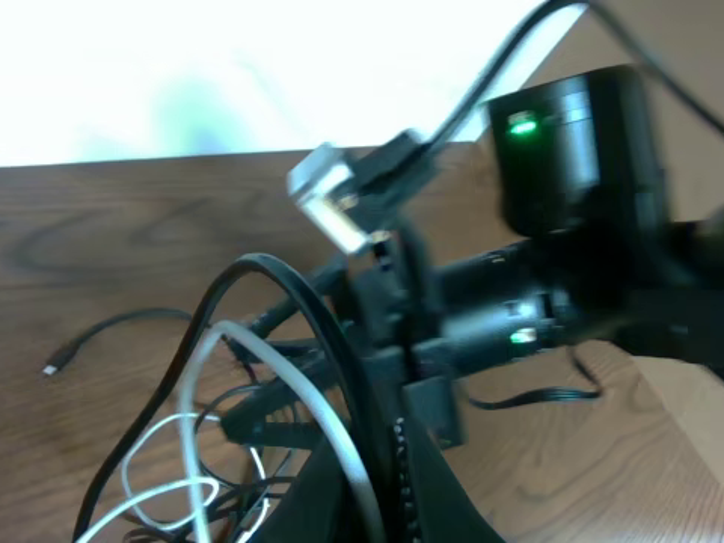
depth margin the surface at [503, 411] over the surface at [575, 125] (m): 0.438
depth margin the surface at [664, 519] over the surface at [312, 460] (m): 0.596
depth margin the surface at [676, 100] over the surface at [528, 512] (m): 0.140
